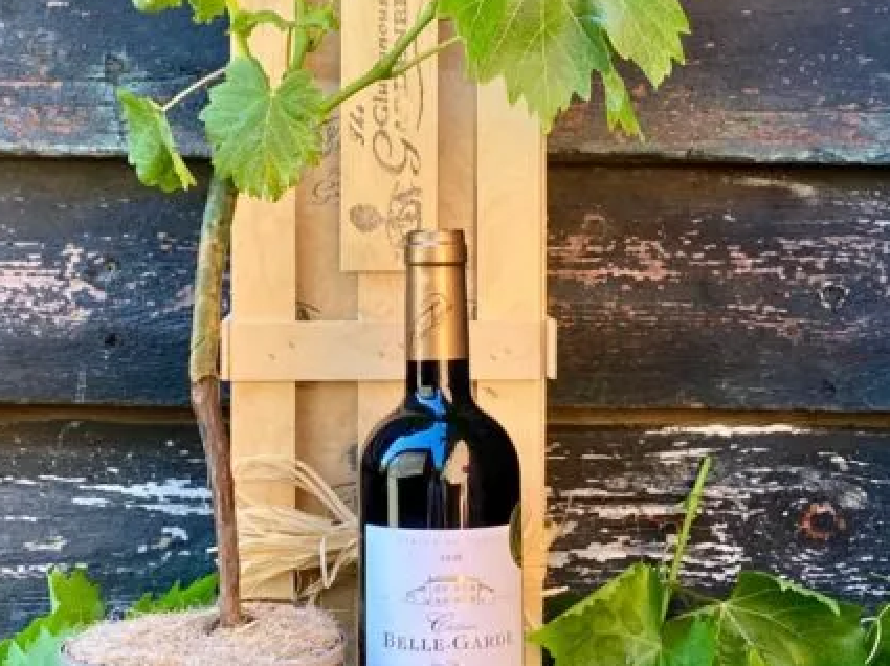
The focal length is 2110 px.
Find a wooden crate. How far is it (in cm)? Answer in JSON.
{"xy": [424, 135], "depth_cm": 116.4}
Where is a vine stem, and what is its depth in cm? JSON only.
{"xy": [214, 392], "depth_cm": 103.8}
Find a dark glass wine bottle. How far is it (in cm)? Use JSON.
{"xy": [436, 595], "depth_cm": 99.1}
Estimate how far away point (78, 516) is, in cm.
129.2
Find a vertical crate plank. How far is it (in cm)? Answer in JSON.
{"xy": [509, 122], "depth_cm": 116.6}
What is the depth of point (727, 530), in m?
1.288
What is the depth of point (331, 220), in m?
1.178
